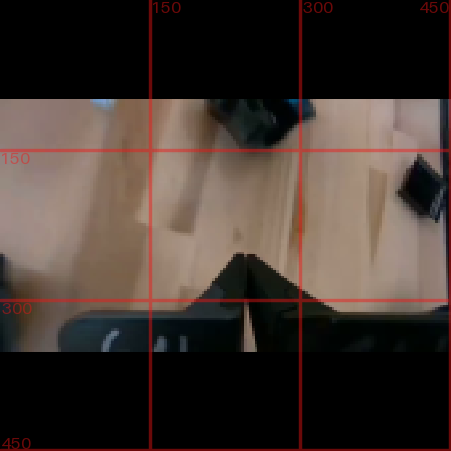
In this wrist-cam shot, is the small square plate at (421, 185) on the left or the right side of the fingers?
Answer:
right
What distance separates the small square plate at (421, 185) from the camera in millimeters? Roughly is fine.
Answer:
278
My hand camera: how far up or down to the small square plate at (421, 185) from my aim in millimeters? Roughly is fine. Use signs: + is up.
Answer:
9
